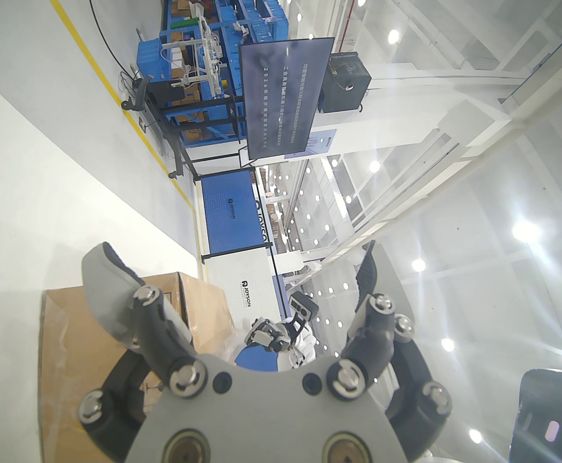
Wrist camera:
For the surface at (457, 89) and the surface at (379, 190), whose distance to the camera is larger?
=> the surface at (379, 190)
Let me know the depth of the surface at (418, 152).
=> 405 cm
Which is nearest the camera out of the surface at (322, 22) and the surface at (119, 161)?
=> the surface at (119, 161)
